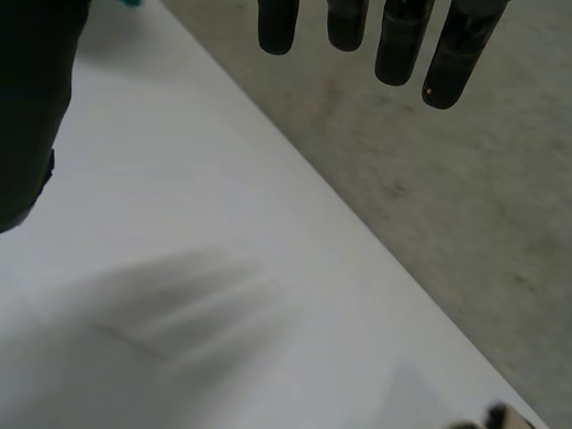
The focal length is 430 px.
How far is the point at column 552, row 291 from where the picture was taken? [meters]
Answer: About 0.586 meters
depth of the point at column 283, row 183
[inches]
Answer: About 21.7 inches
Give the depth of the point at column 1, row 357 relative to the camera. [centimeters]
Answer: About 17.4 centimeters
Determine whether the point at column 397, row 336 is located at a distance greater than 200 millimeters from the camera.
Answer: Yes
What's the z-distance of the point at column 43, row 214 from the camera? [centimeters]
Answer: About 24.3 centimeters
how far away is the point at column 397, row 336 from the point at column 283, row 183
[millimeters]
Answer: About 224 millimeters
